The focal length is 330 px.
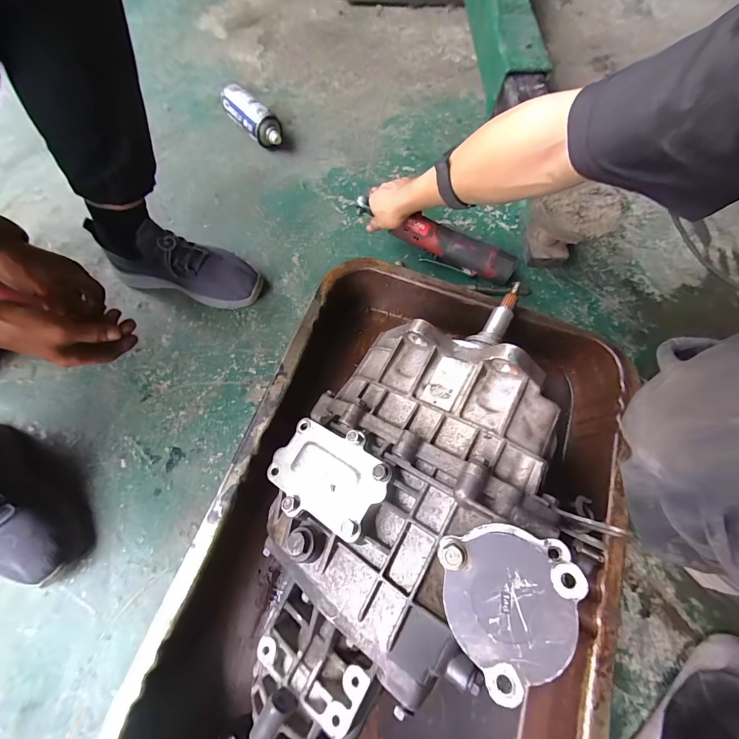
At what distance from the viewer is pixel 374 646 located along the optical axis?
10.50 inches

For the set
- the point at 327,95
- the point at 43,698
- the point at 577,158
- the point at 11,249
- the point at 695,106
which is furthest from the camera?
the point at 327,95

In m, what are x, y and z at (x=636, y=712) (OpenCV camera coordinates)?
(0.316, 0.407, 0.390)

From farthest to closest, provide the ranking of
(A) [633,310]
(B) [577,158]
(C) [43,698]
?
(A) [633,310], (C) [43,698], (B) [577,158]

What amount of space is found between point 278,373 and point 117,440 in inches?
11.62

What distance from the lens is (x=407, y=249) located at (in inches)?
24.33

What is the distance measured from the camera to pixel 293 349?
0.432 meters

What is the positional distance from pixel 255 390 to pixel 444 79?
86.3 centimetres

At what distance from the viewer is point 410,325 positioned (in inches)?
14.54

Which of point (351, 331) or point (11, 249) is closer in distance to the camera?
point (11, 249)

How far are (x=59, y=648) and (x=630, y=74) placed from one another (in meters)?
0.802

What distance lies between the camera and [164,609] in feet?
1.103

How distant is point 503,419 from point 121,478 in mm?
526

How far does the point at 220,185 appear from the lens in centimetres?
66.9

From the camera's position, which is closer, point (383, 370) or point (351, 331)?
point (383, 370)

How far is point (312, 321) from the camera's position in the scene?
0.446m

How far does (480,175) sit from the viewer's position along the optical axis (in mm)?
337

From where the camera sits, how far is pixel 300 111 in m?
0.747

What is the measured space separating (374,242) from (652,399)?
20.46 inches

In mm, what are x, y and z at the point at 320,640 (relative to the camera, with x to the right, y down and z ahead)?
(-45, 249, 303)

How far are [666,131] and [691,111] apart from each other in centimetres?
1.5

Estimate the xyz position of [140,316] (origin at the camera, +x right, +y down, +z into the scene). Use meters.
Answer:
(-0.395, -0.093, 0.569)

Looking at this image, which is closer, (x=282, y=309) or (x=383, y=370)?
(x=383, y=370)
